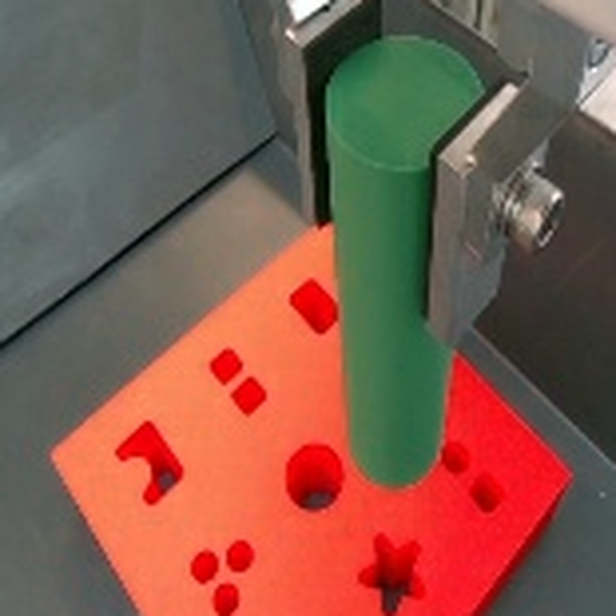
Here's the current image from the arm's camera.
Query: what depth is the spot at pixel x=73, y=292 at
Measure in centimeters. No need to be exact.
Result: Depth: 51 cm.
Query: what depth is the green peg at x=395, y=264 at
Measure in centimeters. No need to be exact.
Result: Depth: 13 cm.
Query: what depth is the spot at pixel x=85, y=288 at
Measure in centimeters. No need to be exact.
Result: Depth: 51 cm.
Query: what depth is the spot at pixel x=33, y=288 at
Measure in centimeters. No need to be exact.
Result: Depth: 49 cm.
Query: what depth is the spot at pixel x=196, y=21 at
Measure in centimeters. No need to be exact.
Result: Depth: 56 cm.
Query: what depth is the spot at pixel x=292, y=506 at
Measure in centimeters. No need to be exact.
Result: Depth: 36 cm.
